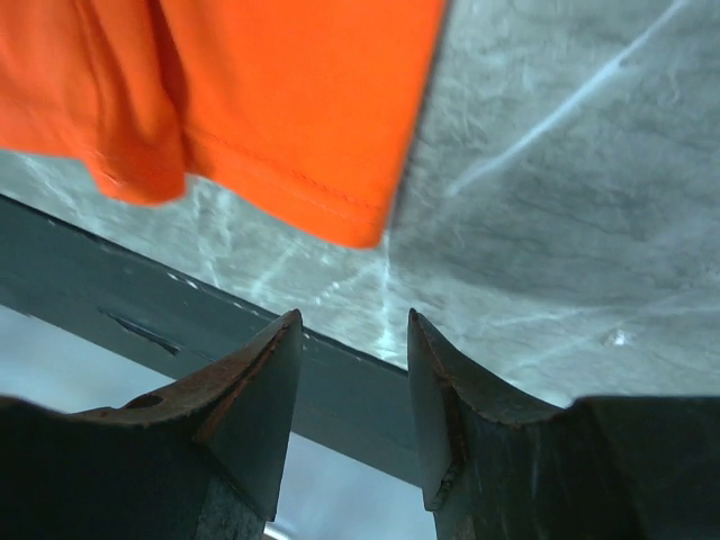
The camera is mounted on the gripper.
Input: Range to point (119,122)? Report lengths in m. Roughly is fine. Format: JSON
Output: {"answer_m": 0.13}
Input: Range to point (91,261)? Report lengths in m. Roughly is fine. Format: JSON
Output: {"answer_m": 0.25}
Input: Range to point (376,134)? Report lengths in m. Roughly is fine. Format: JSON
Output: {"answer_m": 0.13}
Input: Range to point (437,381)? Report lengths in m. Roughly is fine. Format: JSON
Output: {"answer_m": 0.09}
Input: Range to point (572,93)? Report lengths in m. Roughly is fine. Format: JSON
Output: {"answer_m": 0.11}
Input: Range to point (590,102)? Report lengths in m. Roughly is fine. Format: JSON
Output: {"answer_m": 0.11}
